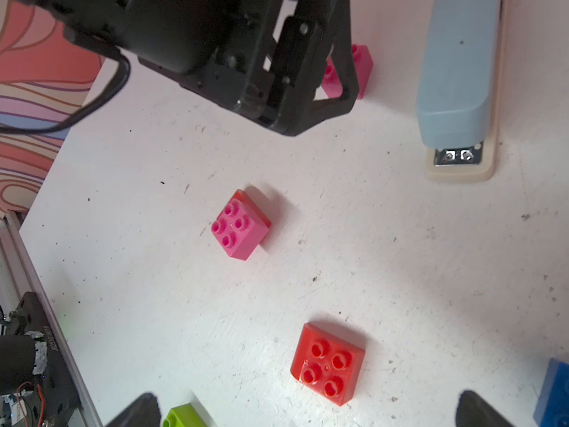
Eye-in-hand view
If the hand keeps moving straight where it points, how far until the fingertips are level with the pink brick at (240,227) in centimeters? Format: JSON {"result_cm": 15.6}
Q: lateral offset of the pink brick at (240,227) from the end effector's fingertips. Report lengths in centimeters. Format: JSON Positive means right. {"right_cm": -5.8}
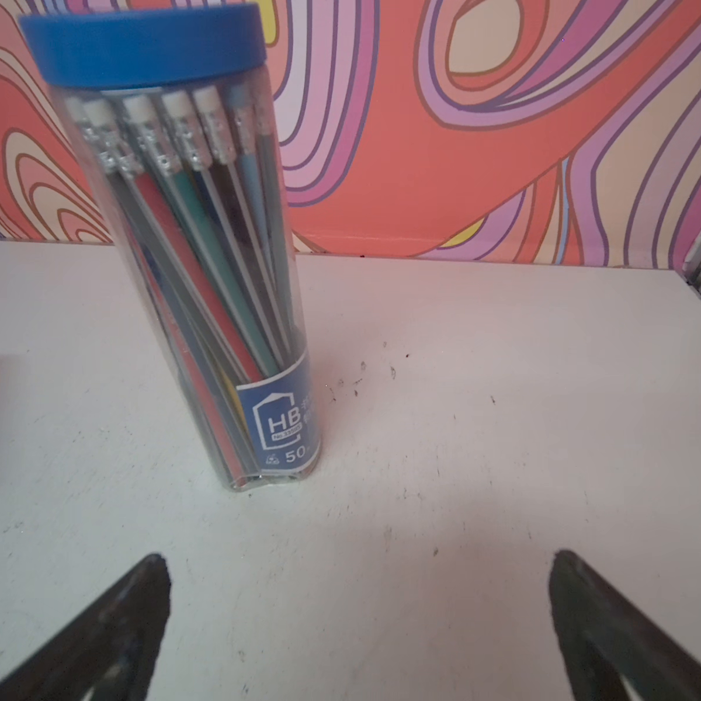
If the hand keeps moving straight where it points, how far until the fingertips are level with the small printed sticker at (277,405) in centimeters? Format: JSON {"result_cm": 10.0}
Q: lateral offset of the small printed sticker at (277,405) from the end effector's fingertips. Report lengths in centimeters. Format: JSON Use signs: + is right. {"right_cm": -4.4}
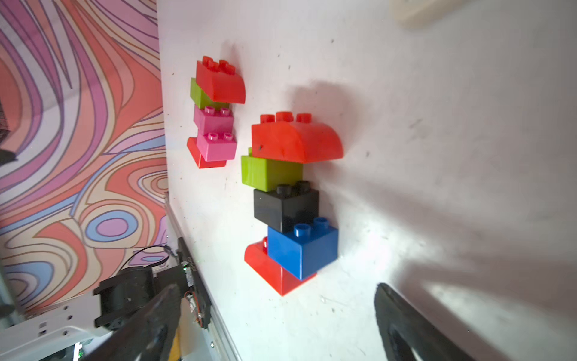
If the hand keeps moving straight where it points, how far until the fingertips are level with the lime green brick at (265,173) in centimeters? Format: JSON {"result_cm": 5.5}
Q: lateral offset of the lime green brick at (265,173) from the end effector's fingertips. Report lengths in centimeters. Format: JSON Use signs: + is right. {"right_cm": -1.0}
